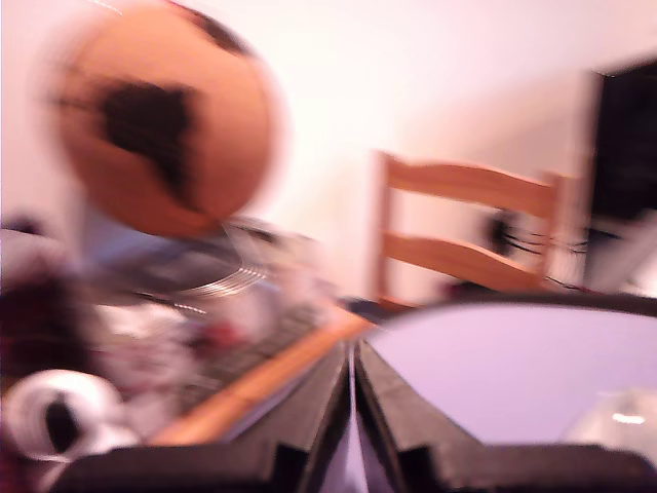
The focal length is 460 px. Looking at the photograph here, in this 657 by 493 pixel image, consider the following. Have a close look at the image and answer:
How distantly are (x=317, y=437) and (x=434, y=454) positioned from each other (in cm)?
3.0

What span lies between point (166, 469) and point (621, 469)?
2.06 inches

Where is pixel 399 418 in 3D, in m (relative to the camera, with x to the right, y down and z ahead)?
(0.013, 0.032, 0.087)

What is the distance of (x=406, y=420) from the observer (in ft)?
0.281

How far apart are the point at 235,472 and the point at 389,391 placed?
0.049m

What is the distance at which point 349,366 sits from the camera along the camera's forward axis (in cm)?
11.5

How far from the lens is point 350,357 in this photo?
4.62 inches

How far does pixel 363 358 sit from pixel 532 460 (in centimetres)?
6.2

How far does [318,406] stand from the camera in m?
0.092

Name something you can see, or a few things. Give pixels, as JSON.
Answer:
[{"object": "chair", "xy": [461, 235]}, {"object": "orange blurred ball", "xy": [163, 119]}]

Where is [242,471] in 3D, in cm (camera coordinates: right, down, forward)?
(-1.0, 2.7, 5.4)

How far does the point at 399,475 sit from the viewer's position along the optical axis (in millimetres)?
72

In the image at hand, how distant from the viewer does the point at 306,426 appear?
0.085 metres

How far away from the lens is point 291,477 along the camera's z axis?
65 mm

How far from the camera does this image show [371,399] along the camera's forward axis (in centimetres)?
9.8
